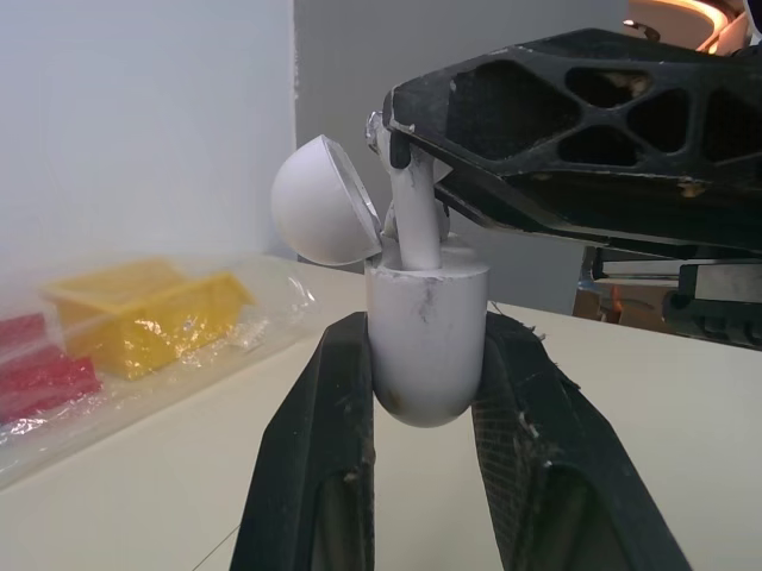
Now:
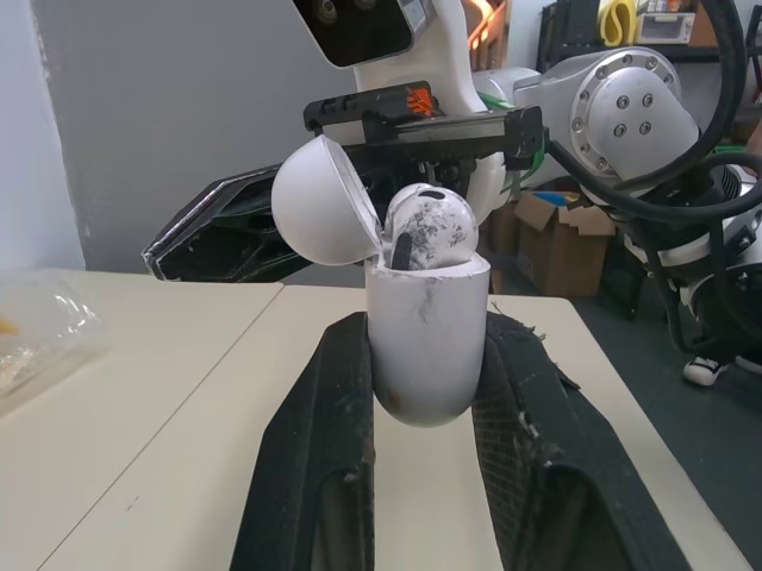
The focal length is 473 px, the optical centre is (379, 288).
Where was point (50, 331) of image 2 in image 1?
[281, 306]
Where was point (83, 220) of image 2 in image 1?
hidden
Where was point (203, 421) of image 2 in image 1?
hidden
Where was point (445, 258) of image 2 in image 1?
moved
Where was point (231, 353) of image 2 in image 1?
hidden
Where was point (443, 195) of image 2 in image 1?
moved
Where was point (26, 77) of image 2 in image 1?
[283, 98]
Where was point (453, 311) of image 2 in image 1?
moved
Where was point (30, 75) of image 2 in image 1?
[286, 96]
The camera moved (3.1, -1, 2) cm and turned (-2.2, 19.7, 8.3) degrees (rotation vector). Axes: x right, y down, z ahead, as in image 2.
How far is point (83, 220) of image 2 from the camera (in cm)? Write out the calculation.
In image 1: hidden, so can't triangulate
Estimated depth ≈ 79.6 cm
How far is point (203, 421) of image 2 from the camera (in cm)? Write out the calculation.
In image 1: hidden, so can't triangulate
Estimated depth ≈ 37.2 cm
